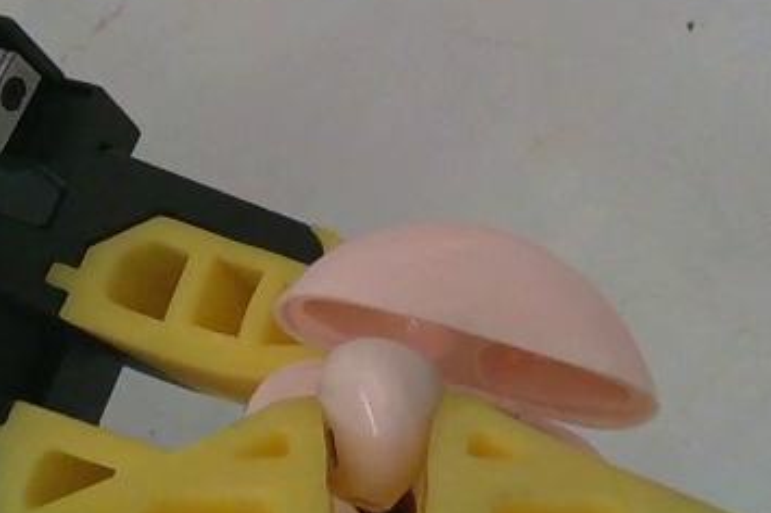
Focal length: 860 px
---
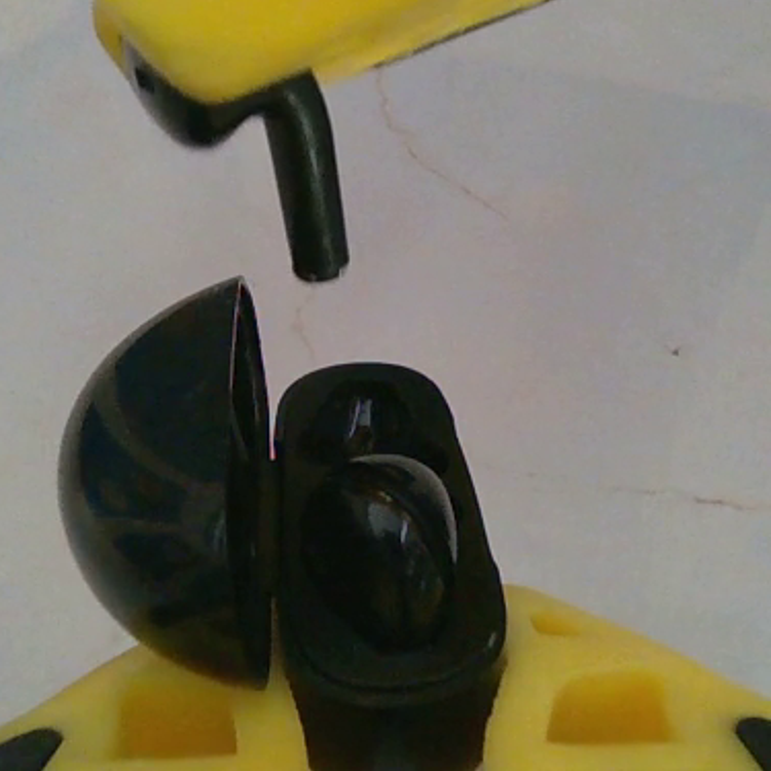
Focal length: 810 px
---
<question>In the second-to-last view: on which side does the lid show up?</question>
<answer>right</answer>
